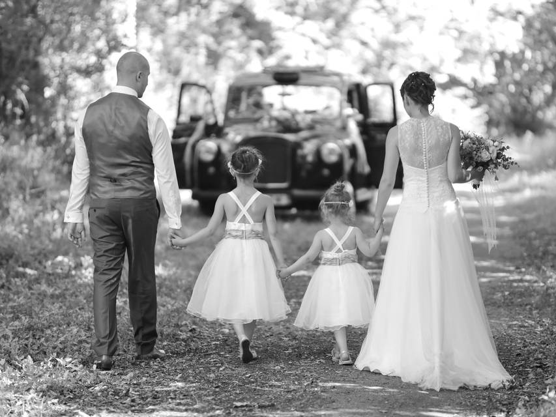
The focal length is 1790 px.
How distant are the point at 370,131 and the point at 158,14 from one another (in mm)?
15720

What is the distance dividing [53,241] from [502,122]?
38.3 meters

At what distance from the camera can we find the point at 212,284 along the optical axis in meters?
12.0

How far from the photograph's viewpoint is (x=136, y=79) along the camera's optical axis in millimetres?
11455

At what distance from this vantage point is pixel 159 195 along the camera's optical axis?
3364 cm

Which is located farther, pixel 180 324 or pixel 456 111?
pixel 456 111

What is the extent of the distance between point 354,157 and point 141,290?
14927 mm

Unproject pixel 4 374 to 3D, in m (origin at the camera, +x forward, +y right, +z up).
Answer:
(10.42, -1.59, -0.96)

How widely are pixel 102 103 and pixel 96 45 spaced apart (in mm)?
13312

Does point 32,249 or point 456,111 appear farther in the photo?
point 456,111

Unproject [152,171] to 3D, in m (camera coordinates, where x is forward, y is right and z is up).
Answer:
(11.59, -0.81, 0.24)

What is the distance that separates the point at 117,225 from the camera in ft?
37.7

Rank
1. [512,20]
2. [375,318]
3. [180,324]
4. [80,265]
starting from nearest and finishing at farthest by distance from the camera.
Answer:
[375,318], [180,324], [80,265], [512,20]

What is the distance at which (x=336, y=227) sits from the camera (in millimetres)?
12175

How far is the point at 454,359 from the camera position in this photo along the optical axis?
10.8 meters

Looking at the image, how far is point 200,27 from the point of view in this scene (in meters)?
42.8

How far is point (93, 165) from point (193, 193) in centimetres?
1618

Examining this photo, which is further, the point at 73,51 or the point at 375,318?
the point at 73,51

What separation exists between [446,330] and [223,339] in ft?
10.6

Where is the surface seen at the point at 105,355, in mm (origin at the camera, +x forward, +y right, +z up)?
(11407, -1100, -936)

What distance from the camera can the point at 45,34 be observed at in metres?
23.3

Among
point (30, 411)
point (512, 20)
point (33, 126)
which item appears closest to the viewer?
point (30, 411)

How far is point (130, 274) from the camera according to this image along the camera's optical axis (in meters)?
11.7
